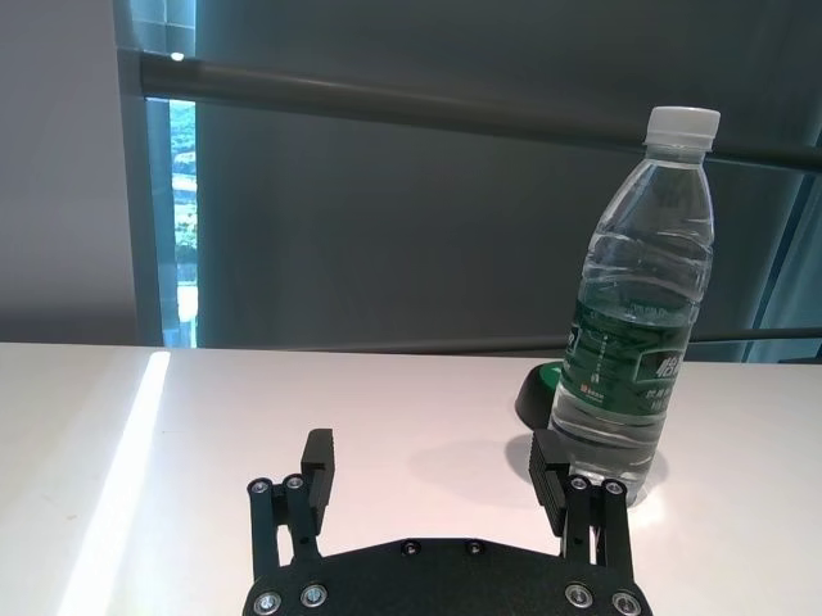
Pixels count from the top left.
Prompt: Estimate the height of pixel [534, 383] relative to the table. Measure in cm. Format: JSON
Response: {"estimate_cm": 3.0}

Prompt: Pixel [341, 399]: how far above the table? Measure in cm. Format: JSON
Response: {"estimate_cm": 0.0}

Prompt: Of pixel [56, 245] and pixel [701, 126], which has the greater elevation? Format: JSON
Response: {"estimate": "pixel [701, 126]"}

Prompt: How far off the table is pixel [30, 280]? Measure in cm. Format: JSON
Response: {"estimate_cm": 3.9}

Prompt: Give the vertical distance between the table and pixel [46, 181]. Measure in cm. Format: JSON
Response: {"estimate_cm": 12.7}

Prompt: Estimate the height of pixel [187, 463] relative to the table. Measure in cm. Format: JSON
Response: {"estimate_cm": 0.0}

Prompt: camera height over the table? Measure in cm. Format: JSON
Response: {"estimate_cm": 20.6}

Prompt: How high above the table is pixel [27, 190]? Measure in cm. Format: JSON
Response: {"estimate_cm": 11.8}

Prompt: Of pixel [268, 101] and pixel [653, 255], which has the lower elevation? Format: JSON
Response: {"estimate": "pixel [653, 255]"}

